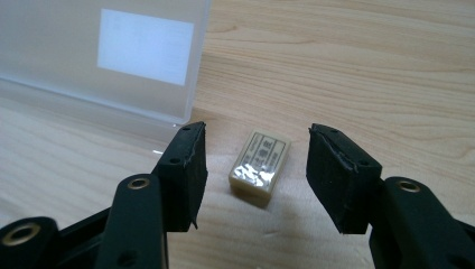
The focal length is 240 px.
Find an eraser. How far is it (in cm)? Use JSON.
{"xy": [259, 167], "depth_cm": 12.3}
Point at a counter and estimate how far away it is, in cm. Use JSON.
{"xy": [364, 67], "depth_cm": 17.9}
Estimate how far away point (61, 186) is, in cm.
13.3
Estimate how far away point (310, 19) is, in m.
0.211
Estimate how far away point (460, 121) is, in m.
0.152
